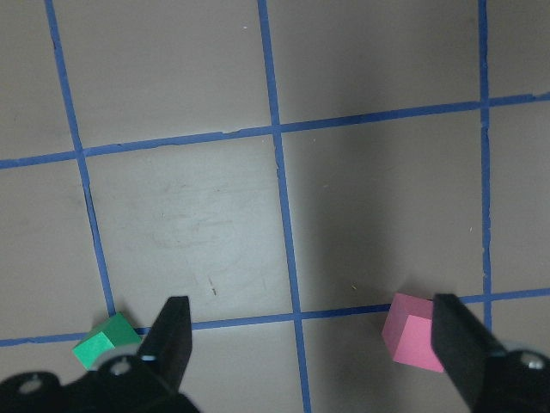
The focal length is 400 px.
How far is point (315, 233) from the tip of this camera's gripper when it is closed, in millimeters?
334

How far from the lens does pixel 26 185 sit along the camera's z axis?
48.9 cm

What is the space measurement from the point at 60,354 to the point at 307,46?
50.4 centimetres

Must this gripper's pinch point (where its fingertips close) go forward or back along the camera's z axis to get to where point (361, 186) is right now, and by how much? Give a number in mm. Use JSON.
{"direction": "forward", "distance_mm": 319}

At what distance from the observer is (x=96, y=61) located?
0.458 m

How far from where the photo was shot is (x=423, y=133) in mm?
464

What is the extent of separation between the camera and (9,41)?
1.497 feet

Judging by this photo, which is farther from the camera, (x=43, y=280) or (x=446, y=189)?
(x=43, y=280)

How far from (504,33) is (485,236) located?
0.230m

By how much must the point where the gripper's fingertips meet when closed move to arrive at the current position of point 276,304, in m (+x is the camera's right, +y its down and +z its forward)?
(-0.019, 0.087, 0.352)

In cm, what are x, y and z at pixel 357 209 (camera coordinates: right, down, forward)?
(9.1, 0.5, 48.4)

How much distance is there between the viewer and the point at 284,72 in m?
0.455

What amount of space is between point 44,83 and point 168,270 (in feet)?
0.864

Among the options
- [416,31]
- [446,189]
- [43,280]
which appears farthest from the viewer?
[43,280]

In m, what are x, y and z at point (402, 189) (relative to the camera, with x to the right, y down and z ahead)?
(0.143, -0.018, 0.477)

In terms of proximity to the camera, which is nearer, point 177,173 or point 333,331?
point 177,173

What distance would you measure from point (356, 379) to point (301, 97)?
0.367 m

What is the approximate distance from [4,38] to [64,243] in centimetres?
24.8

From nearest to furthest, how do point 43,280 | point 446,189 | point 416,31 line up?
point 416,31, point 446,189, point 43,280

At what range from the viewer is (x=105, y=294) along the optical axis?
0.516 meters

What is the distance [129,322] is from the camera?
52.2cm

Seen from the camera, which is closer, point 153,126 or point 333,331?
point 153,126

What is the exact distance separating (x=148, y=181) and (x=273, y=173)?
0.498 ft

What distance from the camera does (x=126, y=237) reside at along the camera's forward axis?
1.638 feet

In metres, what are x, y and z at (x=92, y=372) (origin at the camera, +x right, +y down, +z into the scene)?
(-0.046, 0.041, 0.098)

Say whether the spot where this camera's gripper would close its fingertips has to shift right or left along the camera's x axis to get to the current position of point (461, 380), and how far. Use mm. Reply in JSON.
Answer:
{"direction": "right", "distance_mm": 42}

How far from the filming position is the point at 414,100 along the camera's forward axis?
45.7 centimetres
